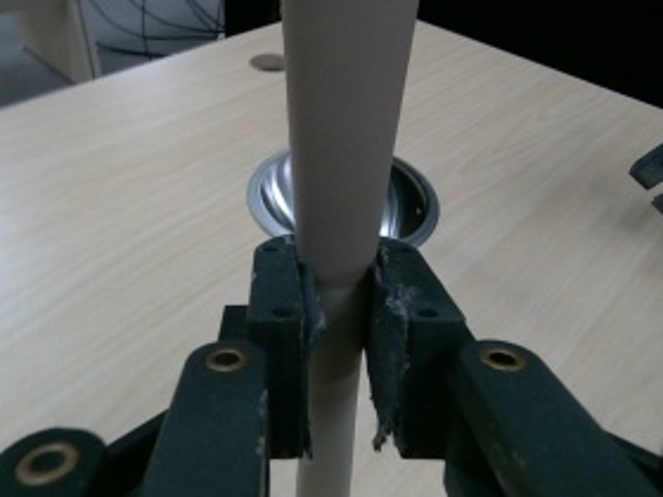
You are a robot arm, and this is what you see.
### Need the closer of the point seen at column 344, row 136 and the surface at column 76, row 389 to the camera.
It looks like the point seen at column 344, row 136 is nearer.

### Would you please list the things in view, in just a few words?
Gripper, pale pole, metal bowl, wooden table, cables.

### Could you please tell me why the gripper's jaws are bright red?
The gripper's jaws are actually black or very dark, not bright red.

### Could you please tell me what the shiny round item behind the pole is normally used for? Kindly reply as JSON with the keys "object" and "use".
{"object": "metal bowl", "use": "holding or mixing food or other items"}

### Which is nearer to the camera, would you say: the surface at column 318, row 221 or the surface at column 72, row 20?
Looks like the surface at column 318, row 221.

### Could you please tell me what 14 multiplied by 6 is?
14 multiplied by 6 is 84.

